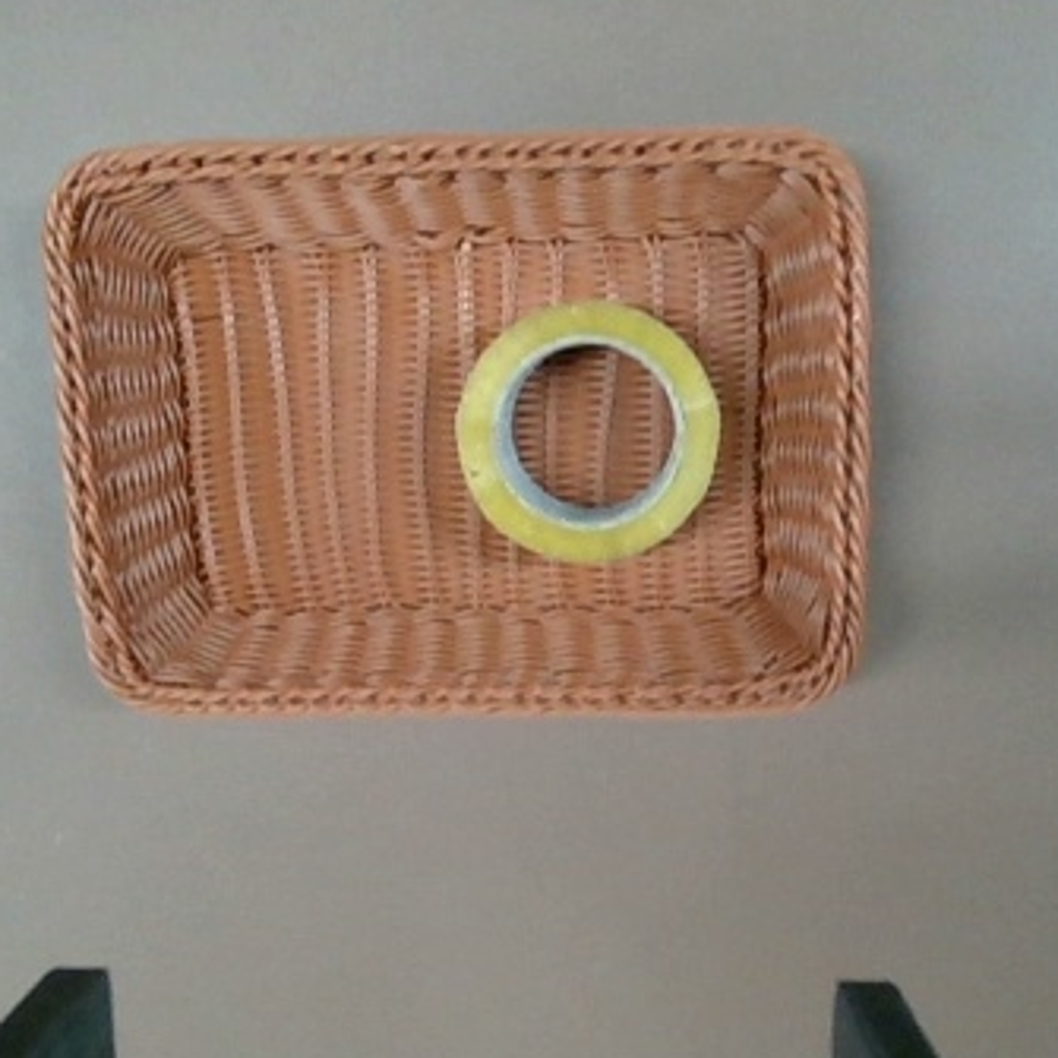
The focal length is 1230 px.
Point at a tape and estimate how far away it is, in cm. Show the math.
Position in the image: (566, 532)
Opposite edges: (459, 431), (718, 431)
Span in pixels = 718 - 459 = 259 px
Actual span ≈ 11.1 cm
Depth = focal length * actual span / span in pixels = 1230 * 11.1 / 259 = 52.7 cm
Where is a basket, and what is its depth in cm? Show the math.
Position in the image: (273, 311)
Opposite edges: (66, 437), (868, 417)
Span in pixels = sqrt((868 - 66)^2 + (437 - 417)^2) = 802 px
Actual span ≈ 34.3 cm
Depth = focal length * actual span / span in pixels = 1230 * 34.3 / 802 = 52.6 cm
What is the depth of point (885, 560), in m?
0.58
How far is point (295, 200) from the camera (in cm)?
52.8
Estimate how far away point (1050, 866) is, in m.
0.61
